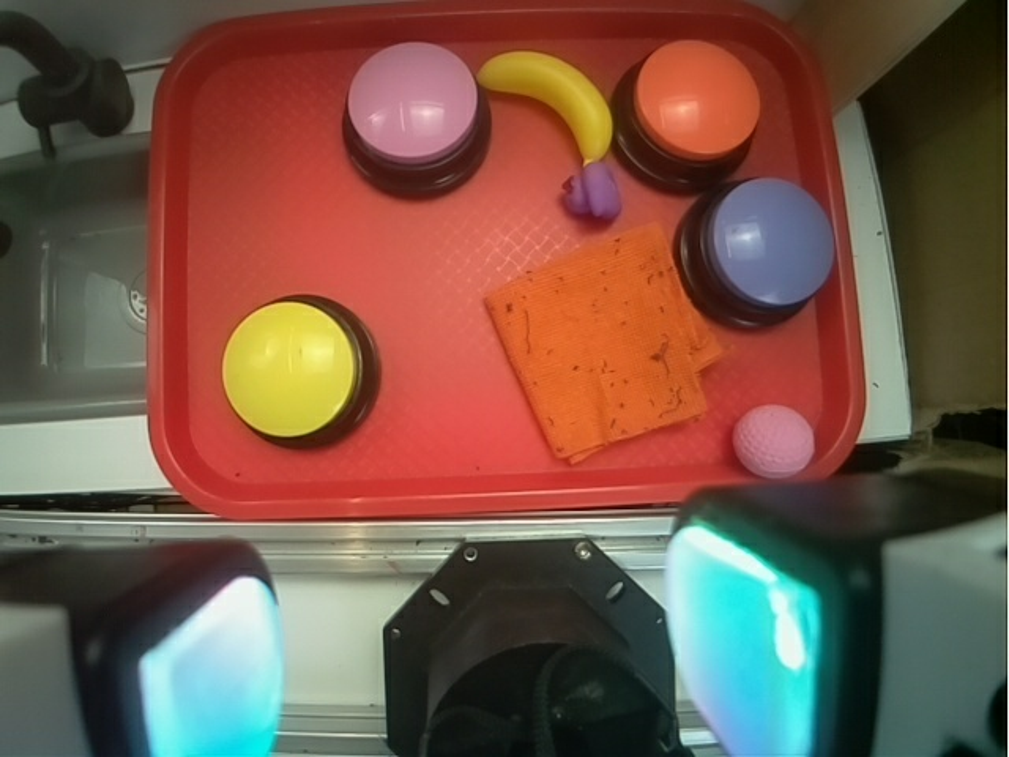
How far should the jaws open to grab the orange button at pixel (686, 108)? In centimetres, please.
My estimate is 7.2 cm.
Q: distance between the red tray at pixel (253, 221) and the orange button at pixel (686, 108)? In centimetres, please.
Roughly 25.9 cm.
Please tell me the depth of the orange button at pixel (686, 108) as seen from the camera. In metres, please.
0.279 m.
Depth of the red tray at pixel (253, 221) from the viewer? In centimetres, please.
The camera is 30.9 cm from the red tray at pixel (253, 221).
